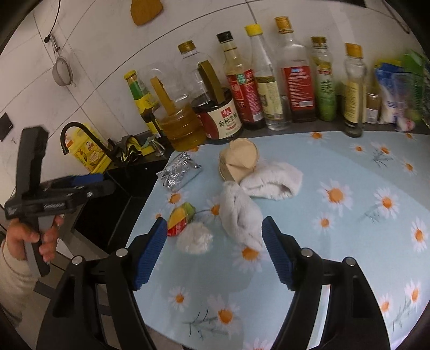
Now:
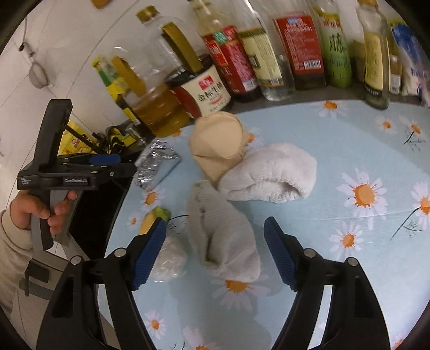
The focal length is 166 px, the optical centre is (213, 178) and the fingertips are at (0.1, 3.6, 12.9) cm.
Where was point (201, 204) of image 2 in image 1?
[234, 194]
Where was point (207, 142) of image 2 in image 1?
[237, 156]
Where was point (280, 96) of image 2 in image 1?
[279, 127]
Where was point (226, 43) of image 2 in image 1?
[245, 83]
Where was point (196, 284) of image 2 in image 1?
[219, 257]
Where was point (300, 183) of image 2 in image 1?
[292, 185]
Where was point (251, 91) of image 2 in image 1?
[258, 121]
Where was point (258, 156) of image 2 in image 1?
[266, 168]
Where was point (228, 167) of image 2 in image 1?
[245, 174]
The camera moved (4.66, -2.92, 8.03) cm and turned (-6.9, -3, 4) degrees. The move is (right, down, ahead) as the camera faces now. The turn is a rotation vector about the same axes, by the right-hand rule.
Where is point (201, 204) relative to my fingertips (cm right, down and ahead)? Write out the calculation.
In image 1: (234, 194)
Lens distortion: small
Corrected for the turn = (234, 194) rotated by (6.9, 3, -4) degrees = (243, 172)
Shift in x = 243 − 201 = 42 px
Pixels from centre = 243 − 213 = 30 px
Depth = (focal length × move right − pixels from centre × move ahead) / shift = (166 × 4.66 − 30 × 8.03) / 42 = (773.56 − 240.9) / 42 = 532.66 / 42 = 12.7 cm
Right of the camera = (x − centre x) × depth / focal length = (201 − 213) × 12.7 / 166 = -0.9 cm
Down from the camera = (y − centre y) × depth / focal length = (204 − 178) × 12.7 / 166 = 2.0 cm
Offset = (right, down, depth) − fingertips = (-0.9, 2.0, 12.7) − (0.1, 3.6, 12.9) = (-1.0, -1.6, -0.2) cm
If I closed now, would that point be between the fingertips? maybe
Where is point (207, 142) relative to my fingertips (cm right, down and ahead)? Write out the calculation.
In image 1: (237, 156)
Lens distortion: small
Corrected for the turn = (237, 156) rotated by (6.9, 3, -4) degrees = (244, 133)
Shift in x = 244 − 207 = 37 px
Pixels from centre = 244 − 213 = 31 px
Depth = (focal length × move right − pixels from centre × move ahead) / shift = (166 × 4.66 − 31 × 8.03) / 37 = (773.56 − 248.93) / 37 = 524.63 / 37 = 14.2 cm
Right of the camera = (x − centre x) × depth / focal length = (207 − 213) × 14.2 / 166 = -0.5 cm
Down from the camera = (y − centre y) × depth / focal length = (142 − 178) × 14.2 / 166 = -3.1 cm
Offset = (right, down, depth) − fingertips = (-0.5, -3.1, 14.2) − (0.1, 3.6, 12.9) = (-0.6, -6.7, 1.3) cm
If I closed now, would that point be between the fingertips? no
